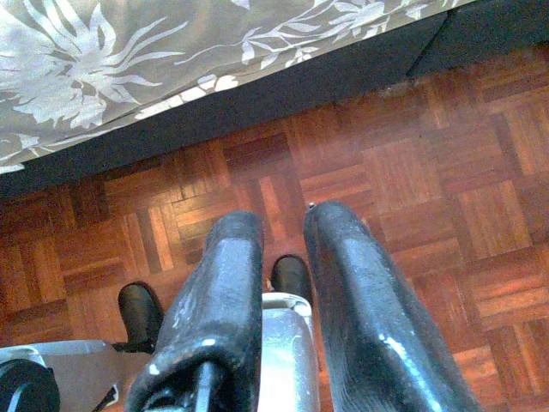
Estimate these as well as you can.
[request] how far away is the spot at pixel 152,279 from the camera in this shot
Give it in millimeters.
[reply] Roughly 717 mm from the viewpoint.
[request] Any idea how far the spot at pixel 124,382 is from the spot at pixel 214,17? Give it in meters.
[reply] The distance is about 0.48 m.
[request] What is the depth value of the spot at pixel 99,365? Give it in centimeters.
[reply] 42 cm.
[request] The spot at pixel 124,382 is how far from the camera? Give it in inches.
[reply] Maybe 18 in.
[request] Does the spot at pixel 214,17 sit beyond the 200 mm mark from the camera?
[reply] yes
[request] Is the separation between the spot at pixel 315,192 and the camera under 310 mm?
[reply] no
